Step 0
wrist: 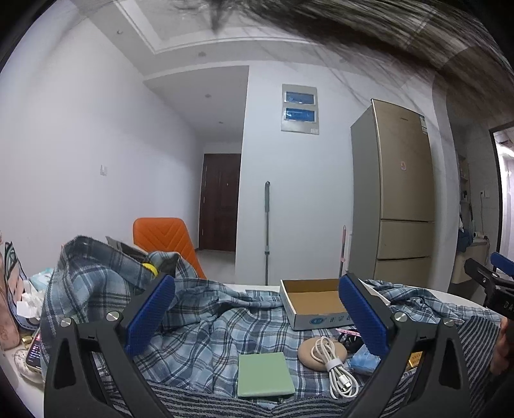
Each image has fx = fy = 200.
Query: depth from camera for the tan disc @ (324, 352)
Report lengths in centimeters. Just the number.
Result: 22.1
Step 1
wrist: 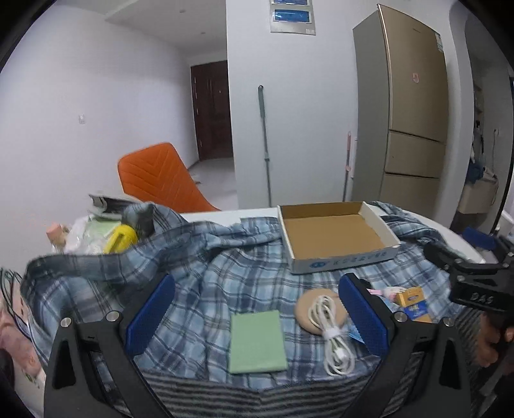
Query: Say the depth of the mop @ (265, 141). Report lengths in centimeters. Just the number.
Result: 138.0
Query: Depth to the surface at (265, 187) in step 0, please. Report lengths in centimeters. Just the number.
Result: 155.8
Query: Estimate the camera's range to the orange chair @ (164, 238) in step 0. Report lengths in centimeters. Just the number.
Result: 90.8
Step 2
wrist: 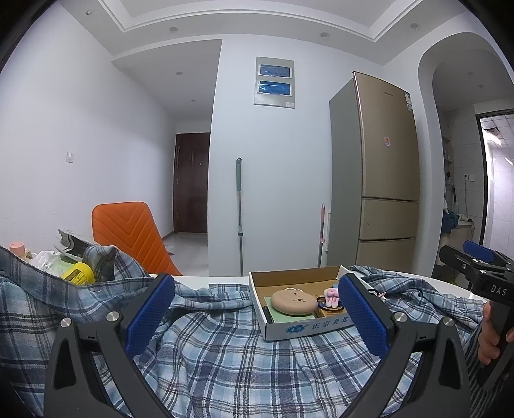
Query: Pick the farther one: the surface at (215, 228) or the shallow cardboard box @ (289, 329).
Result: surface at (215, 228)
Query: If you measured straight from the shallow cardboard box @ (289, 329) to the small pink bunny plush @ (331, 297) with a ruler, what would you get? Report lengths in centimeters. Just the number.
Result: 12.0
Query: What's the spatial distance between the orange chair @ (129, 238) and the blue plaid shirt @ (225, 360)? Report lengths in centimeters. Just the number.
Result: 76.2
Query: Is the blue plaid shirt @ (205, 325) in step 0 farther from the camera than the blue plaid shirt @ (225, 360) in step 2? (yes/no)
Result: yes
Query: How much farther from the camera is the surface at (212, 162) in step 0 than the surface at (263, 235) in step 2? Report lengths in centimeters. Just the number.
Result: 274.4
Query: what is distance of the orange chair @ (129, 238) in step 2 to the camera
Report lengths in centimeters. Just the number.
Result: 75.2
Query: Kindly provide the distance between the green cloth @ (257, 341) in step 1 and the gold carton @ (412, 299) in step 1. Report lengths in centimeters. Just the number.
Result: 24.0
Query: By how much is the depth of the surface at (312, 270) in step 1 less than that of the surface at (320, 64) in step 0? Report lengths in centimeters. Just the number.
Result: 115.2
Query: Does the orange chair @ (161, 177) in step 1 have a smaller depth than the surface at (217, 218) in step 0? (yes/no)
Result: yes
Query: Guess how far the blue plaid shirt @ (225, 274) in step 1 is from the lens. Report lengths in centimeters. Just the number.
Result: 34.0
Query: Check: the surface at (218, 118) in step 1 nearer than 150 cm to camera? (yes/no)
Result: no
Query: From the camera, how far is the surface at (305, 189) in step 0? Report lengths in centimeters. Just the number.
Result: 154.9
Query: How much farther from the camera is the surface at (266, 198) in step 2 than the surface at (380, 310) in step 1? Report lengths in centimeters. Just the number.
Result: 139.7
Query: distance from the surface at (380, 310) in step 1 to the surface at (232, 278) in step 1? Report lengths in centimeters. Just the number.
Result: 28.8
